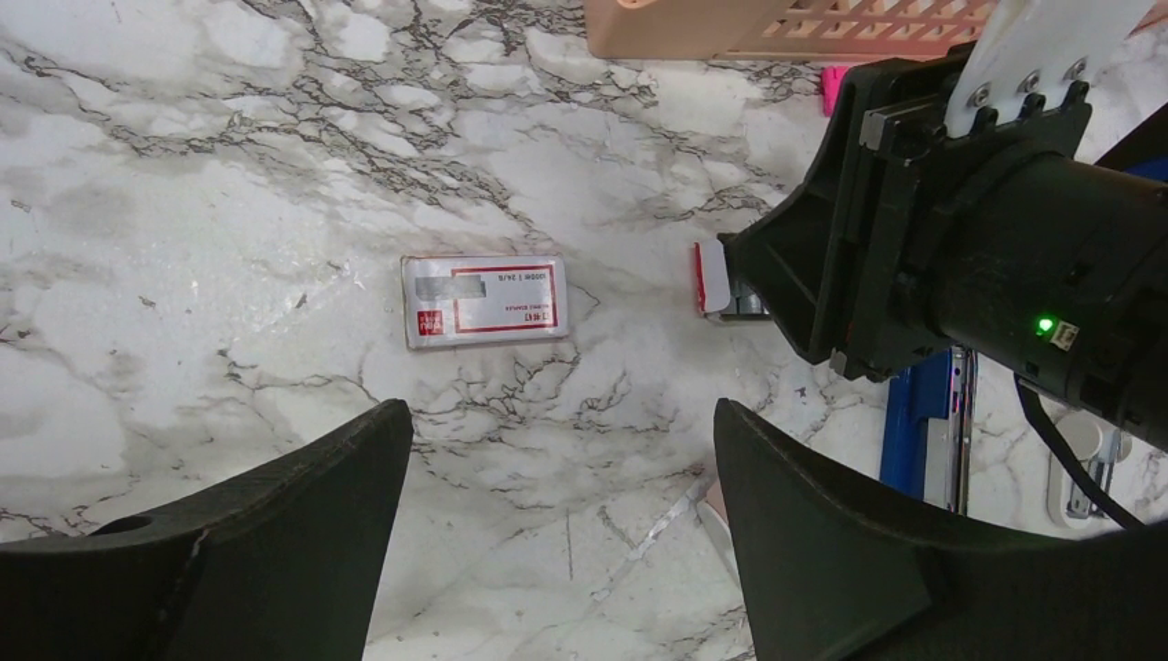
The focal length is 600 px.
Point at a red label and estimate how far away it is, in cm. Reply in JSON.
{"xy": [486, 302], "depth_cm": 25.0}
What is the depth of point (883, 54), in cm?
32.0
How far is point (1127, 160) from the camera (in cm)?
22.6
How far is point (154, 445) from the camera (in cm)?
22.9
